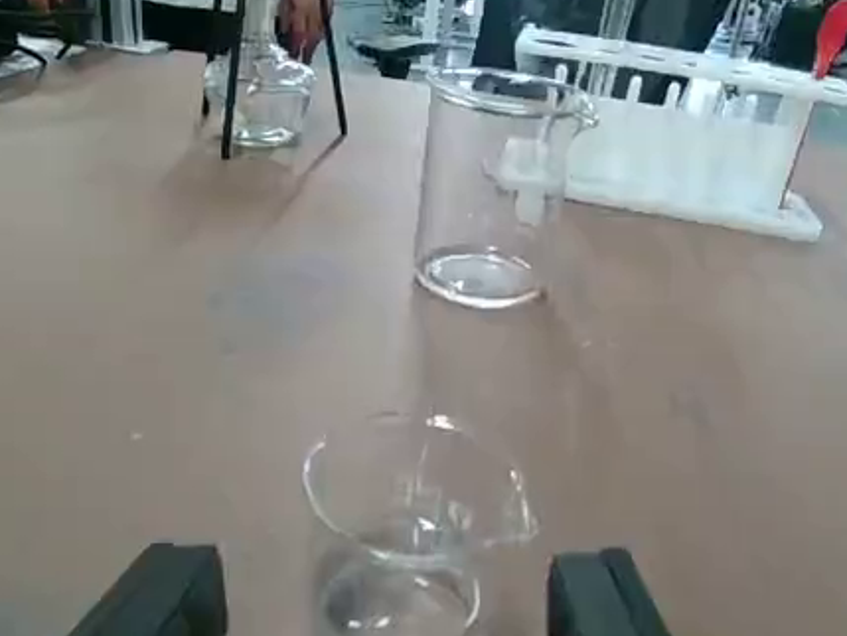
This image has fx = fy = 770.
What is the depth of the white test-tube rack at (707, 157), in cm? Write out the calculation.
Actual size ≈ 10.4 cm
Edges: (669, 215), (698, 54)
Apparent size = √((698 - 669)² + (215 - 54)²) = 164 px
Distance = focal length · actual size / apparent size = 770 · 10.4 / 164 = 48.8 cm
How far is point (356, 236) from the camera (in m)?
0.429
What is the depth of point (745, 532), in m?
0.252
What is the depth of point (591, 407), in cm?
30.5
